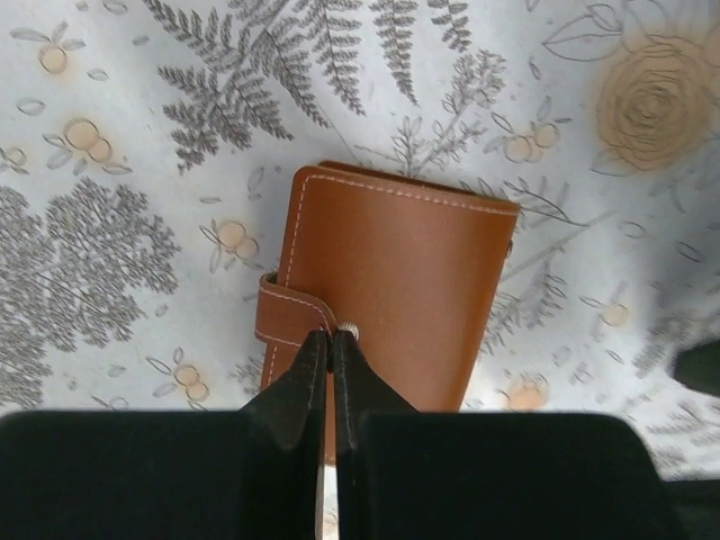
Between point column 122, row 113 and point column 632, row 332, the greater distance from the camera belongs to point column 632, row 332.
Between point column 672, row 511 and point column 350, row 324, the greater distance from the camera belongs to point column 350, row 324.
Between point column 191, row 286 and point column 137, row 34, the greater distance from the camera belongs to point column 191, row 286.
